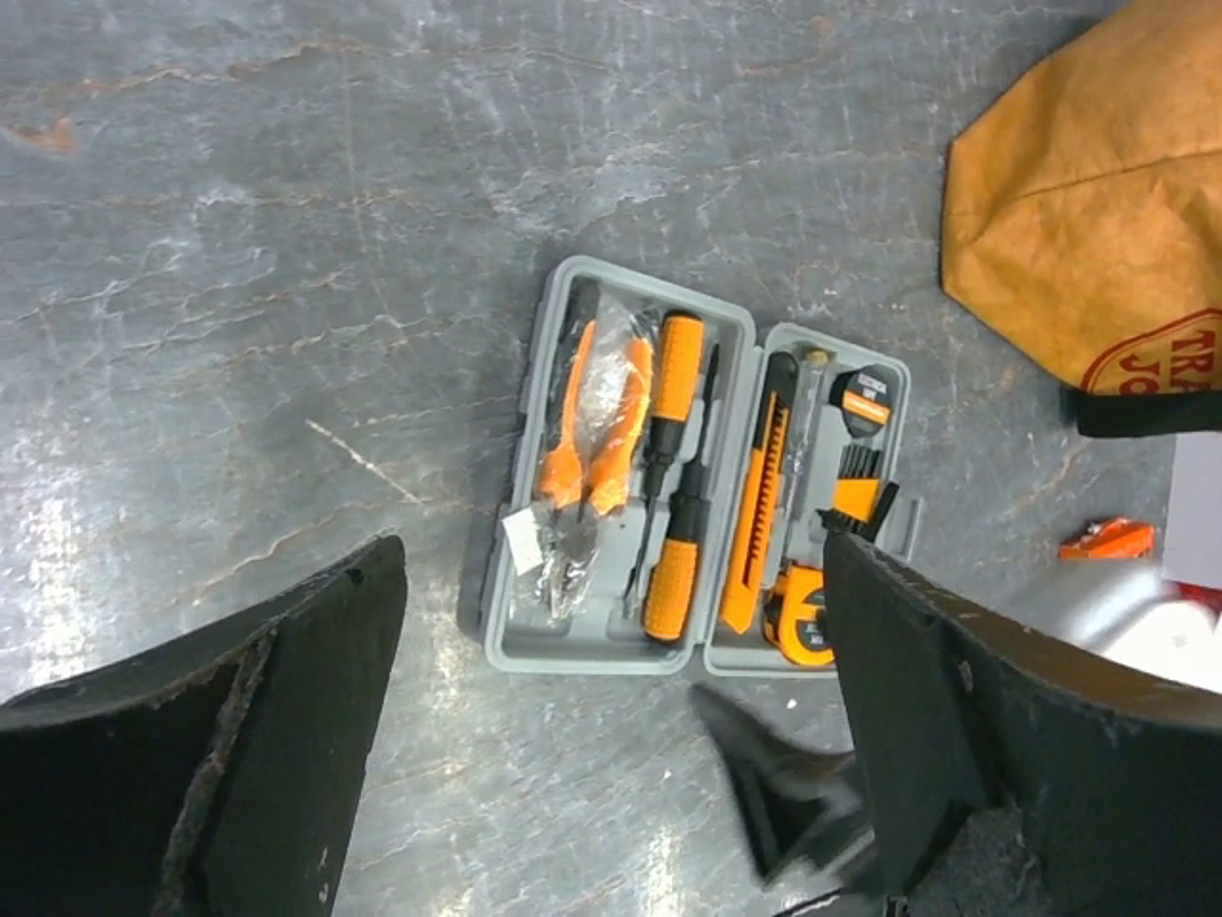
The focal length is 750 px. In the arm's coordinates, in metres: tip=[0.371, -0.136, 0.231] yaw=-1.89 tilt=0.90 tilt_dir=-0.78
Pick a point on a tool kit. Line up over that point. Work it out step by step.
Tool kit: pixel (697, 495)
Going straight down, the gripper lands at: (383, 468)
Gap right in the image ≈ 0.160 m
Gap up in the image ≈ -0.021 m
Image right, in the arm's axes = (cos(yaw), sin(yaw)) = (cos(-1.89), sin(-1.89)) = (-0.314, -0.949)
Image up, in the arm's axes = (-sin(yaw), cos(yaw)) = (0.949, -0.314)
Move = gap right * image right + gap up * image up = 0.160 * (-0.314, -0.949) + (-0.021) * (0.949, -0.314) = (-0.070, -0.145) m
Target = tip + move = (0.371, -0.136) + (-0.070, -0.145) = (0.301, -0.281) m
Length of the move = sqrt((-0.070)^2 + (-0.145)^2) = 0.161 m
Lined up already (within 0.02 m)? 0.161 >= 0.02, so no
